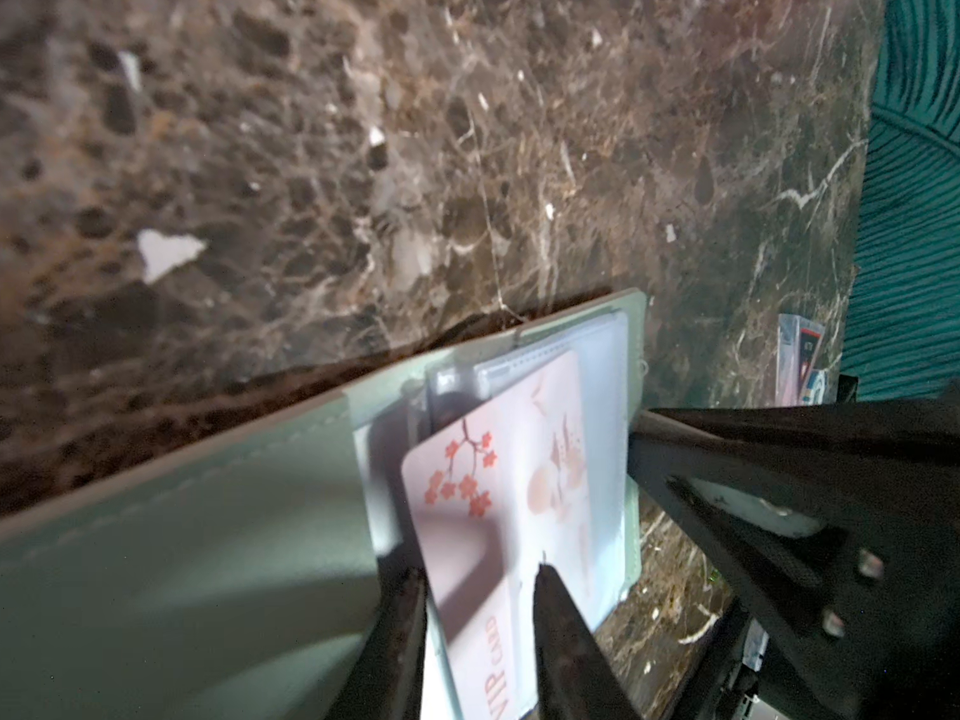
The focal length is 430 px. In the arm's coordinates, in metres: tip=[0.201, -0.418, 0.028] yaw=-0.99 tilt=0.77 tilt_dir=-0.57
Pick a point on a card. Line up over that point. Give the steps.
Card: pixel (506, 459)
Going straight down, the gripper lands at: (465, 586)
Error right in the picture ≈ 0.013 m
Error up in the picture ≈ 0.025 m
Picture right, in the arm's axes = (cos(yaw), sin(yaw)) = (cos(-0.99), sin(-0.99)) = (0.549, -0.836)
Picture up, in the arm's axes = (-sin(yaw), cos(yaw)) = (0.836, 0.549)
Move = error right * picture right + error up * picture up = 0.013 * (0.549, -0.836) + 0.025 * (0.836, 0.549) = (0.028, 0.003) m
Target = tip + move = (0.201, -0.418) + (0.028, 0.003) = (0.229, -0.415) m
Distance to move = sqrt(0.028^2 + 0.003^2) = 0.028 m
Already lined up (within 0.02 m)? 0.028 >= 0.02, so no
